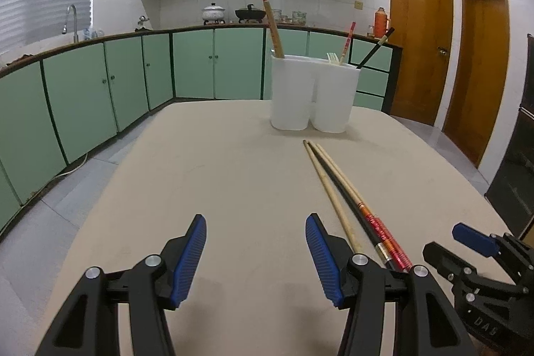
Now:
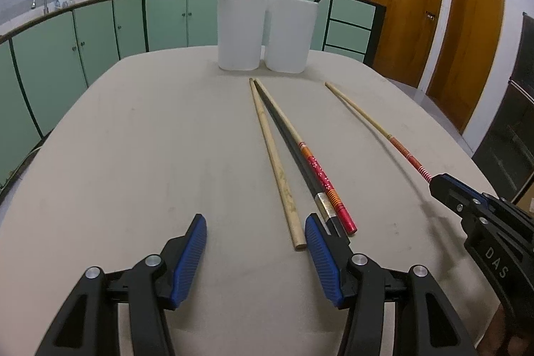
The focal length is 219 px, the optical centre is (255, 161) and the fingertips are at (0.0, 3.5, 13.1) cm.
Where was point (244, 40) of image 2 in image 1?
[296, 103]
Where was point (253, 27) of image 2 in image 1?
[305, 91]
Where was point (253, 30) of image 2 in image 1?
[304, 94]
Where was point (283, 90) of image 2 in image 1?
[333, 152]
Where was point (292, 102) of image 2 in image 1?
[344, 165]
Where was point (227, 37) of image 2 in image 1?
[282, 99]
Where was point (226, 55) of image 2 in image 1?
[280, 116]
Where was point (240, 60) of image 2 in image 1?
[291, 120]
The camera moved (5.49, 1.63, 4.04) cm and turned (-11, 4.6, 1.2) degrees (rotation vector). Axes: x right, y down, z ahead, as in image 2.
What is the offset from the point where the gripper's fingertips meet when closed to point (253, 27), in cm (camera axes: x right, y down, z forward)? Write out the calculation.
Same point in image 1: (305, 91)
Lens distortion: too large to triangulate
Depth ≈ 27.2 cm
Right of the camera ≈ -0.3 cm
Down from the camera ≈ -19.4 cm
From the fingertips = (right, down, depth) − fingertips = (-0.3, -19.4, 27.2) − (0.0, 3.5, 13.1) = (-0.3, -22.9, 14.1) cm
Between the fingers? no
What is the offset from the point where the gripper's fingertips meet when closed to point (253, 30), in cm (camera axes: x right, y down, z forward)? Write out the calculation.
Same point in image 1: (304, 94)
Lens distortion: too large to triangulate
Depth ≈ 27.5 cm
Right of the camera ≈ -0.3 cm
Down from the camera ≈ -19.0 cm
From the fingertips = (right, down, depth) − fingertips = (-0.3, -19.0, 27.5) − (0.0, 3.5, 13.1) = (-0.3, -22.5, 14.4) cm
Between the fingers? no
